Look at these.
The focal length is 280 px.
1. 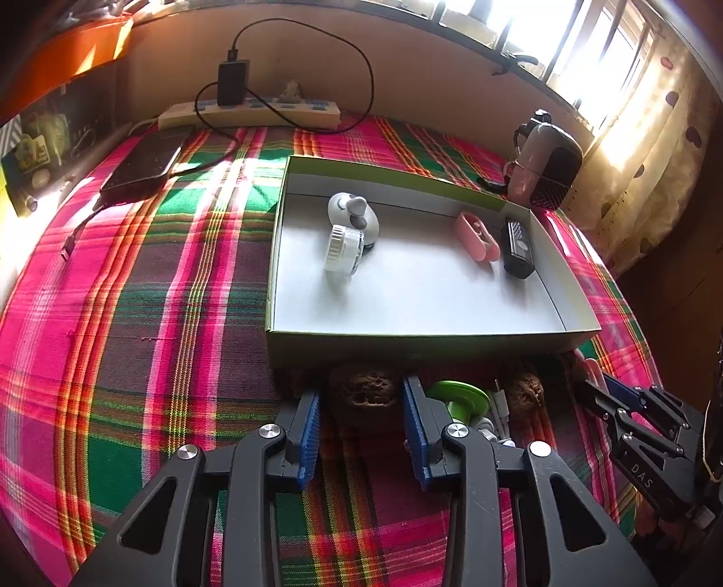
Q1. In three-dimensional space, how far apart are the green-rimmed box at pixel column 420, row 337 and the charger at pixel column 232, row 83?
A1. 0.384 metres.

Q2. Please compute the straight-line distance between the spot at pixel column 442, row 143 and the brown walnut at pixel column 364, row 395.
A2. 0.460 metres.

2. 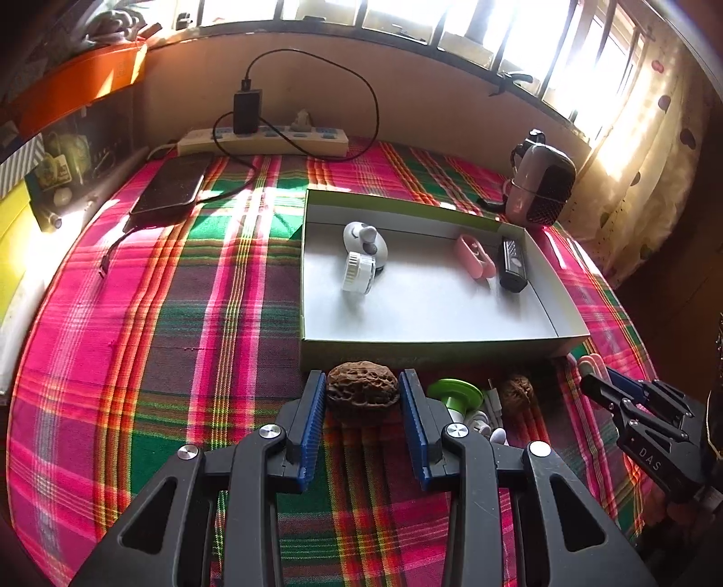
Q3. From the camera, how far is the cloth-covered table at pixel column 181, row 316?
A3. 0.158 metres.

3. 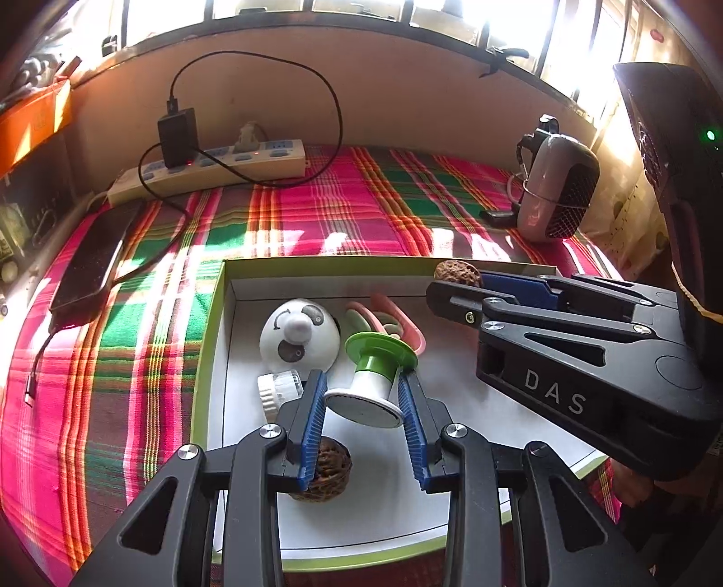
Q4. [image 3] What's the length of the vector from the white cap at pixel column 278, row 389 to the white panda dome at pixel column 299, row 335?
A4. 0.031 metres.

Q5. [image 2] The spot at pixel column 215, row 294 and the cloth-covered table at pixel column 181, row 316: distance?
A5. 0.030 metres.

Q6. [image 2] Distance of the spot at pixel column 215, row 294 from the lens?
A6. 0.177 metres.

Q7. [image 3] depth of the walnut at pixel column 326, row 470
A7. 0.091 metres.

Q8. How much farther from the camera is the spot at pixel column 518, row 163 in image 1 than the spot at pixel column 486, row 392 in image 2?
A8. 0.129 metres.

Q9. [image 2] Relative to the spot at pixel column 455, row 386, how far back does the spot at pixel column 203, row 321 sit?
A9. 0.023 metres.

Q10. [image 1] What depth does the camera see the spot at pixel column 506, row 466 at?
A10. 0.064 metres.

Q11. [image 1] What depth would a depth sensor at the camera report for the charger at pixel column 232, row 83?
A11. 0.247 metres.

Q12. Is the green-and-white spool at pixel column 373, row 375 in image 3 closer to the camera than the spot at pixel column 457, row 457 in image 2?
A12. Nope.

